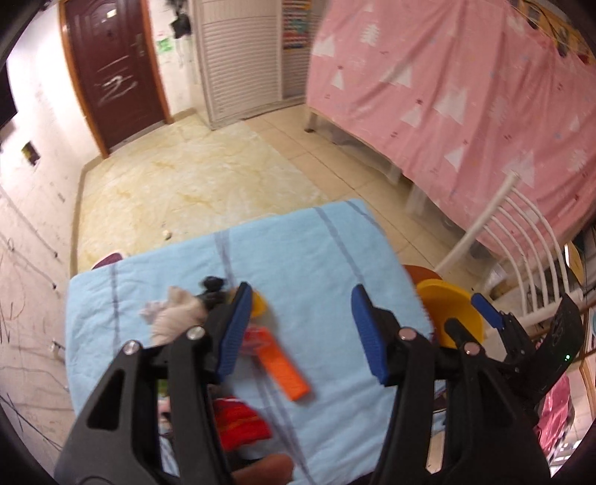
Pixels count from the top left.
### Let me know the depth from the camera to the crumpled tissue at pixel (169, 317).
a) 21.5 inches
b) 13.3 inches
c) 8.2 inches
c)

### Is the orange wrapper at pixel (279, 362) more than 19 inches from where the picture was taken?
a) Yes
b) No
b)

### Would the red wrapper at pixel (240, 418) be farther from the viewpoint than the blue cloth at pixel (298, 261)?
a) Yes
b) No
b)

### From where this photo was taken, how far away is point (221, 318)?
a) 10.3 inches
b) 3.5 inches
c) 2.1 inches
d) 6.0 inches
b)

